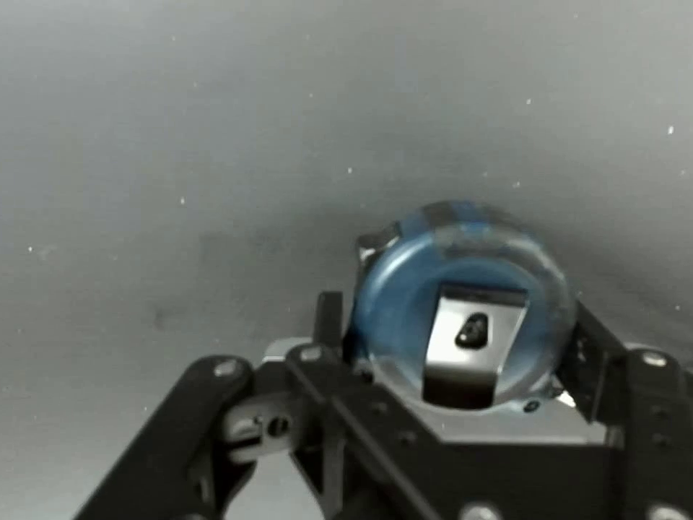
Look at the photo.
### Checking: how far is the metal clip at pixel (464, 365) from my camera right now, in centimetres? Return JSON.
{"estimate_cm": 14.5}

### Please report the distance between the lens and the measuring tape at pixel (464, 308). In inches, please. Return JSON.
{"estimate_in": 5.5}

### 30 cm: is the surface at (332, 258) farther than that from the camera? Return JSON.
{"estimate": false}

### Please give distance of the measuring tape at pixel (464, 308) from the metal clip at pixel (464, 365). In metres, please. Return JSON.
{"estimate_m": 0.018}

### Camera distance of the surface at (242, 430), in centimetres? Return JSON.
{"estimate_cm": 11.2}

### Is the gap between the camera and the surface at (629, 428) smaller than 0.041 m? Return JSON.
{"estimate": false}

